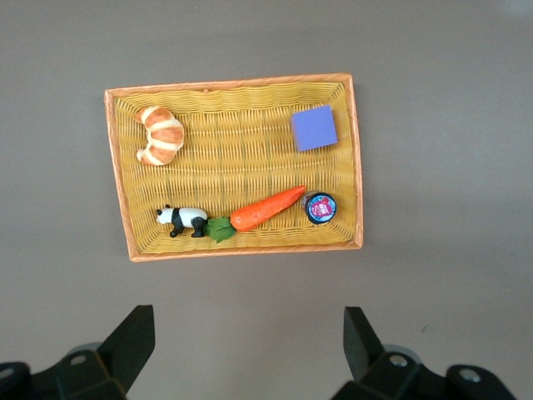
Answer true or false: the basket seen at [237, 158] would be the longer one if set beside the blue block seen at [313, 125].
true
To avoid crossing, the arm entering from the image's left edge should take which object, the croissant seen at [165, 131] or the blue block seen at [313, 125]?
the croissant
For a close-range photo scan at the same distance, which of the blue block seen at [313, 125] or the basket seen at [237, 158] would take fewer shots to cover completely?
the blue block
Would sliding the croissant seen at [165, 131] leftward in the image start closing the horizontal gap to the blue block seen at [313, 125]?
no
